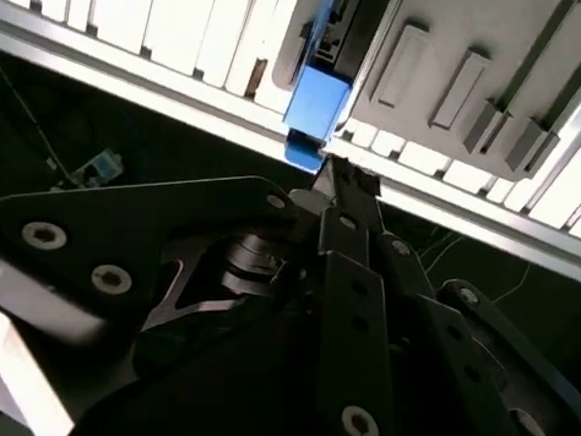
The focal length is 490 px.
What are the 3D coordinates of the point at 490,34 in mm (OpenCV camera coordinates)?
(132, -121, 316)

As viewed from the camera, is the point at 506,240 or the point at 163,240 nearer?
the point at 163,240

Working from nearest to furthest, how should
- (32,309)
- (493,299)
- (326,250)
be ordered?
(32,309) < (326,250) < (493,299)

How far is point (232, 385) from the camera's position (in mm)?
71

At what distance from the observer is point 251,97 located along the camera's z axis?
36.6 cm

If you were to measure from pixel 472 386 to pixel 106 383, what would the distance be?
59mm

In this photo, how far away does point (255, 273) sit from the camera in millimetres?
113

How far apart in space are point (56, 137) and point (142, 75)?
42.61 inches

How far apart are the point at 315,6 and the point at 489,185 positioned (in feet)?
0.633

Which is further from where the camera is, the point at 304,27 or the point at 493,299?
the point at 493,299

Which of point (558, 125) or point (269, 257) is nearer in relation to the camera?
point (269, 257)

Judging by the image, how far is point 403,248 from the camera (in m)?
0.129

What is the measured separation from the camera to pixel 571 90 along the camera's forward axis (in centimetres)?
32.3

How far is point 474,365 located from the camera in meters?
0.086

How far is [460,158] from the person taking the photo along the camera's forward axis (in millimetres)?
363

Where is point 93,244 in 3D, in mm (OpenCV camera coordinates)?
(-32, 4, 78)

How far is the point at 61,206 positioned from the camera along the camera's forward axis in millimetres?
82

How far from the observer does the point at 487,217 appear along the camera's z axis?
0.401 meters

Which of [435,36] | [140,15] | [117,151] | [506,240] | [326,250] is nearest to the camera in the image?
[326,250]

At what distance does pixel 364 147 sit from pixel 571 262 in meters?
0.212

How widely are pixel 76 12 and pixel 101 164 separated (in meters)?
1.045

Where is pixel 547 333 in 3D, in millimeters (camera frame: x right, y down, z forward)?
(850, 384, 1570)

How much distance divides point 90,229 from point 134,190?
1.6 centimetres
